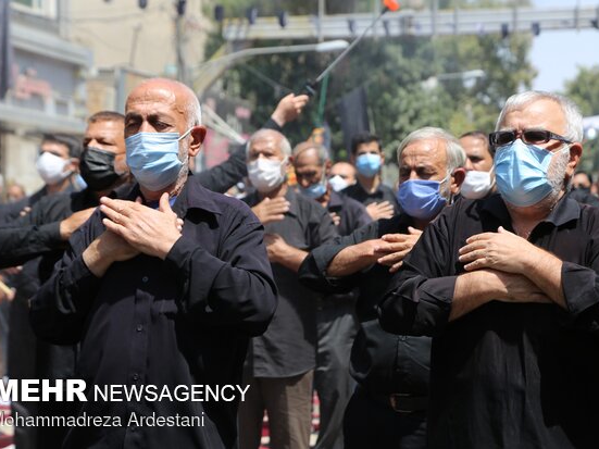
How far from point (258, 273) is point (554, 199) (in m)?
1.03

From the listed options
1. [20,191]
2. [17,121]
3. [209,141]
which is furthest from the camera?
[209,141]

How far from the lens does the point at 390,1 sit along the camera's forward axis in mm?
7173

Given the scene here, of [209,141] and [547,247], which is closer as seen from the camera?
[547,247]

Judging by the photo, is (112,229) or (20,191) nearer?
(112,229)

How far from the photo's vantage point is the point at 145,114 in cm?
365

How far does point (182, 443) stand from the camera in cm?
339

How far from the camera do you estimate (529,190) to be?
3.37m

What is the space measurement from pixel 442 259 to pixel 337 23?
983 inches

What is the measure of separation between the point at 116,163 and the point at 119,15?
3797 cm

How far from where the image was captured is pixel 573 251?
3.33 meters

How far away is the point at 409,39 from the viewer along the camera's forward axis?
32265 mm

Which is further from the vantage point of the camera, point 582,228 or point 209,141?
point 209,141

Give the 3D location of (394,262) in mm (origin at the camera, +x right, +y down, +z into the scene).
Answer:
(421, 169, 4553)

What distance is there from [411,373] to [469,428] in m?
1.10

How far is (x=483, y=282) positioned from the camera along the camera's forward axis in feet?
10.7

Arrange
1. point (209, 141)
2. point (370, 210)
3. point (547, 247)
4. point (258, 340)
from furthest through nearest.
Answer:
1. point (209, 141)
2. point (370, 210)
3. point (258, 340)
4. point (547, 247)

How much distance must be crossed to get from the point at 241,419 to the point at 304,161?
3.06 meters

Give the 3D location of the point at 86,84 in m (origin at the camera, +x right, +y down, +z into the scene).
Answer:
(-7.03, -4.63, 33.82)

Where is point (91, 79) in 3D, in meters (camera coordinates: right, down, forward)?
(-6.89, -4.80, 34.00)

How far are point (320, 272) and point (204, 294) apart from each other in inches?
67.0

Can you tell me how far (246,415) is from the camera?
615 centimetres

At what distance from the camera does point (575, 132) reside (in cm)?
351
